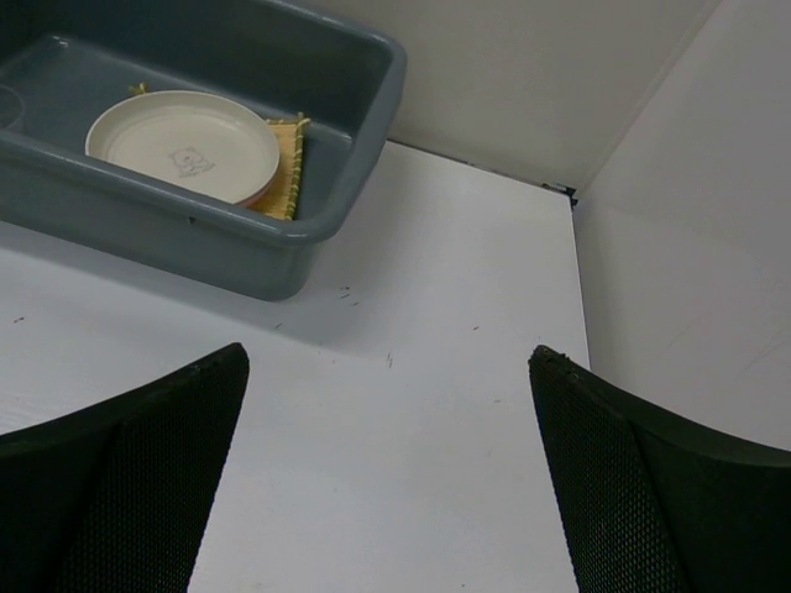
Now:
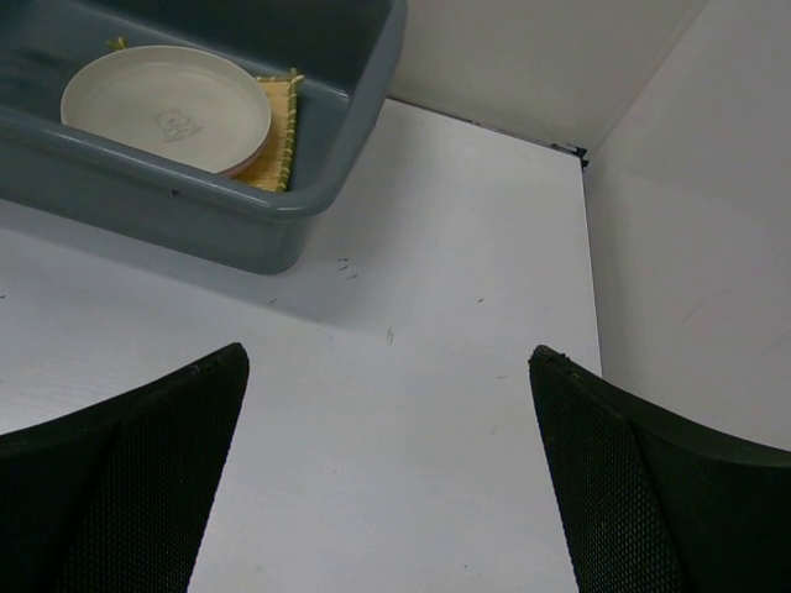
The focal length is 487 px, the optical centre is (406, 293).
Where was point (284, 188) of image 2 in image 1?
[291, 219]
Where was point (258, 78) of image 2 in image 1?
[268, 120]
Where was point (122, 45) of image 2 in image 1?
[143, 90]
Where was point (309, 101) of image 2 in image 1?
[314, 142]
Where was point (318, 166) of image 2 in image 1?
[322, 201]
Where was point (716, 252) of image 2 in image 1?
[697, 280]
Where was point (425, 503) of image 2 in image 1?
[423, 522]
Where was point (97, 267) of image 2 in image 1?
[111, 291]
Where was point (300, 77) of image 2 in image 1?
[307, 120]
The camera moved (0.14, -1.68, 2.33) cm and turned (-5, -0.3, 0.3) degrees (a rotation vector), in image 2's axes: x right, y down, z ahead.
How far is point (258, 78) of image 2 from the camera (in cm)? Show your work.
Match in image 1: (268, 120)
Lens distortion: small
Without the rotation = (268, 120) rotated by (5, 0.3, -0.3) degrees = (265, 72)
Parallax in x = 265 - 258 = 7 px, too small to triangulate
Depth by eye ≈ 59.1 cm
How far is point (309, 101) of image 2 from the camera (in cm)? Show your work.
Match in image 1: (314, 142)
Lens distortion: small
Without the rotation = (314, 142) rotated by (5, 0.3, -0.3) degrees = (313, 95)
Parallax in y = 95 - 101 = -6 px, too small to triangulate
Depth by eye ≈ 61.0 cm
